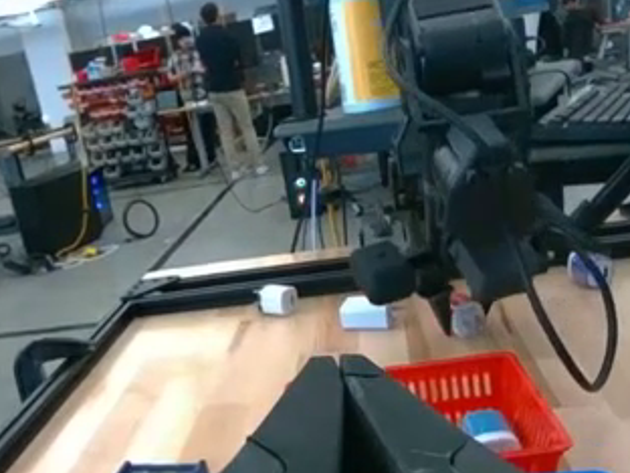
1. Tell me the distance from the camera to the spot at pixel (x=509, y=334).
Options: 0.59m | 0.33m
0.59m
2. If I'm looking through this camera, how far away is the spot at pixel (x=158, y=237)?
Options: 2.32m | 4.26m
4.26m
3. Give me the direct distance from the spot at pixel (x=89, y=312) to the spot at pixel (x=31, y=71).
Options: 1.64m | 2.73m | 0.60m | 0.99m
2.73m
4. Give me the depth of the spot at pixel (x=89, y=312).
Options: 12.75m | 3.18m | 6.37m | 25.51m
3.18m
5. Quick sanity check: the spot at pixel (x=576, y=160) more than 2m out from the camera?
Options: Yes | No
No
